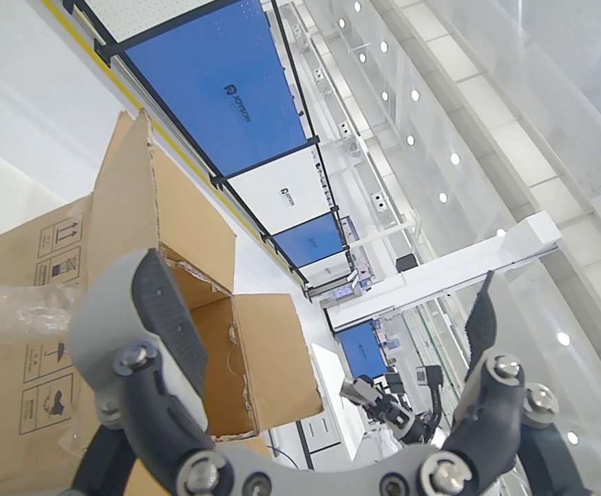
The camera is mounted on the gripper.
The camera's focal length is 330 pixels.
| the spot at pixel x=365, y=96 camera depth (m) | 9.78 |
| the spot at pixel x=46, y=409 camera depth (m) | 0.25 |
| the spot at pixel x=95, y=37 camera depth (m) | 2.12 |
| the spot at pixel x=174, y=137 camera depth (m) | 2.84 |
